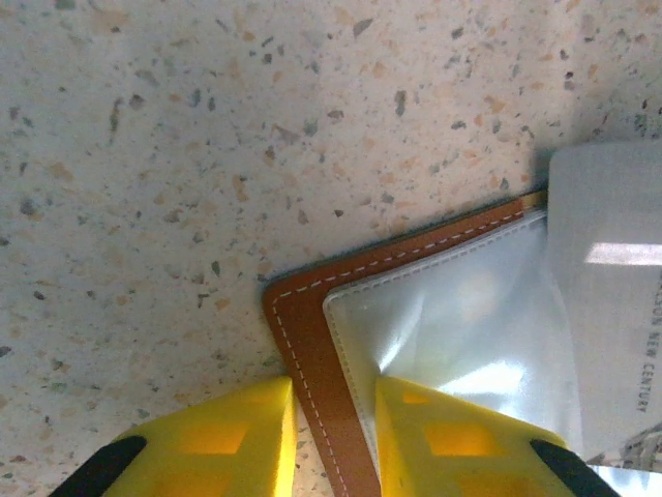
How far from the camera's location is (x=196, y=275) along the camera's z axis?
7.7 cm

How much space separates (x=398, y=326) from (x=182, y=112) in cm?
5.9

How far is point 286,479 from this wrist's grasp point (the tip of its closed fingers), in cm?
2.2

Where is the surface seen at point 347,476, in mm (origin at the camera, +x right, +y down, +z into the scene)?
(4, 58, 102)

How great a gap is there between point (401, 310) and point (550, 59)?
0.057m

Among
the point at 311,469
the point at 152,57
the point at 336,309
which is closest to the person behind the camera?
the point at 152,57

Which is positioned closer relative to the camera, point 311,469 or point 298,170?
point 298,170

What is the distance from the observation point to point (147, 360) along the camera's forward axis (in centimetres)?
8.1

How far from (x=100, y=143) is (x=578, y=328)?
0.109m

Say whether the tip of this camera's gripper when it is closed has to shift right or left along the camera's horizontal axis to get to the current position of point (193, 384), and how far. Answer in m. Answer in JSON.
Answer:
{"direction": "left", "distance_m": 0.031}

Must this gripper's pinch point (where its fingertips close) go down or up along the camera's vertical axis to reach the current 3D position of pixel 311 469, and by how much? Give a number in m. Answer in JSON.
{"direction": "down", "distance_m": 0.023}

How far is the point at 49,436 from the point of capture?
0.083 metres

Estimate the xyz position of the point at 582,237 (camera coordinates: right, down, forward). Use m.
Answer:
(0.055, -0.002, 0.087)

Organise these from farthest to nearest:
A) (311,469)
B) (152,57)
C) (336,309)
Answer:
(311,469)
(336,309)
(152,57)

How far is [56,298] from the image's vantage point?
2.86 inches

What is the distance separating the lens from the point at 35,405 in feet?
0.261

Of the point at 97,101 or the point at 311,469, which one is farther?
the point at 311,469

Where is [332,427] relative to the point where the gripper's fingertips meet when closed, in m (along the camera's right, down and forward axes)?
(-0.001, 0.008, 0.001)

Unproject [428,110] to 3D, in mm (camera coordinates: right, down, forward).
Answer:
(18, -26, 75)

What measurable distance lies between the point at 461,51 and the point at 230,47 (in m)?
0.041

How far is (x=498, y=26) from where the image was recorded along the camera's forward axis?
71 mm

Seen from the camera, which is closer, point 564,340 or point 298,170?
point 298,170

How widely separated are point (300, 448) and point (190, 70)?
0.087 meters

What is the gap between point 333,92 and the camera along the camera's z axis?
0.229 feet

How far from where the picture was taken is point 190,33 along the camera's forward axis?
62 mm

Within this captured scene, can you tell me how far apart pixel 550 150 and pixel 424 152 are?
2.9 centimetres

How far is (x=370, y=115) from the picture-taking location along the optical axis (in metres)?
0.073
